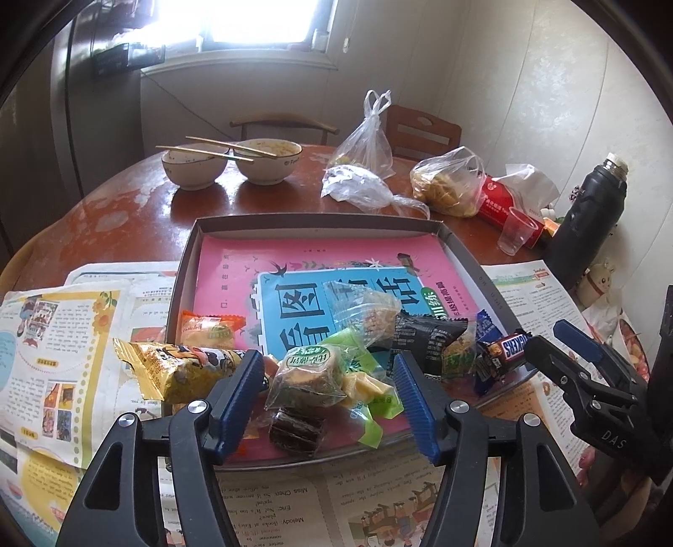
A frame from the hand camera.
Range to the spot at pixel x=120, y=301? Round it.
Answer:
About 19cm
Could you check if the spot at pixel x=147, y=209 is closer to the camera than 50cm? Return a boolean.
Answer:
True
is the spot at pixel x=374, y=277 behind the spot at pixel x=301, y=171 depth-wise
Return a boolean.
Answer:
False
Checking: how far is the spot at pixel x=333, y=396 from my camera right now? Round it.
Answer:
About 13cm
